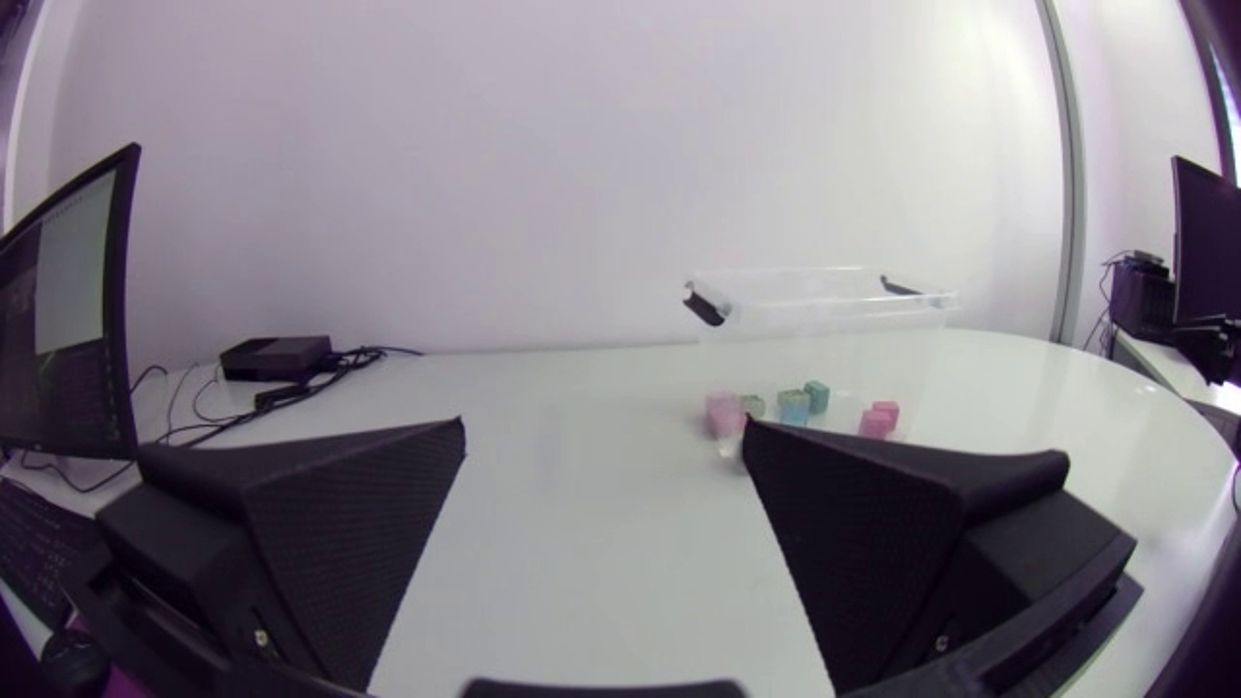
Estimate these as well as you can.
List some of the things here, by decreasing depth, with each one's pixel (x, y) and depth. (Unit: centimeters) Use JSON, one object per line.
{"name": "black box", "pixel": [297, 357], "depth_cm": 65.1}
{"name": "pink cube", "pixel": [877, 423], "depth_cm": 39.8}
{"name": "light blue cube", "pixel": [794, 406], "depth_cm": 37.8}
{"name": "teal green cube", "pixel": [819, 394], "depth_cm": 37.3}
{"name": "clear plastic bin", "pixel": [869, 336], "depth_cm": 35.5}

